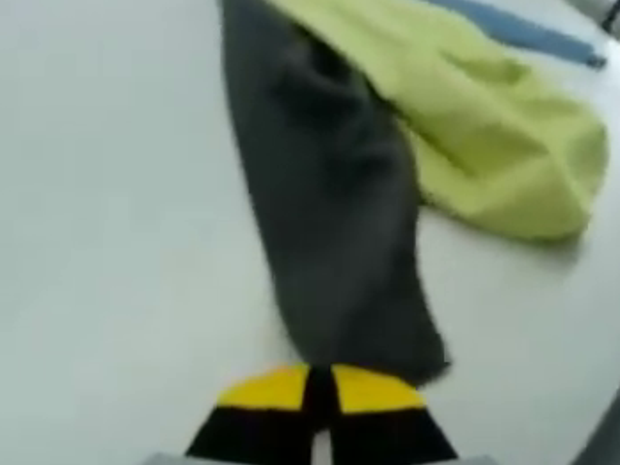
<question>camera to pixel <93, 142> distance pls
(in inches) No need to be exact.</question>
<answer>8 inches</answer>
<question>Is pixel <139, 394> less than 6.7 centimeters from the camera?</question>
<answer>No</answer>
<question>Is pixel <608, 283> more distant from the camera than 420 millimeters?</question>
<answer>No</answer>
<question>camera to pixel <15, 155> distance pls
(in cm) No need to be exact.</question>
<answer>19 centimeters</answer>
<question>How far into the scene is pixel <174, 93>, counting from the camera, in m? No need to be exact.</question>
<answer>0.24 meters</answer>
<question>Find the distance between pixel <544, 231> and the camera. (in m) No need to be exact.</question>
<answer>0.20 meters</answer>
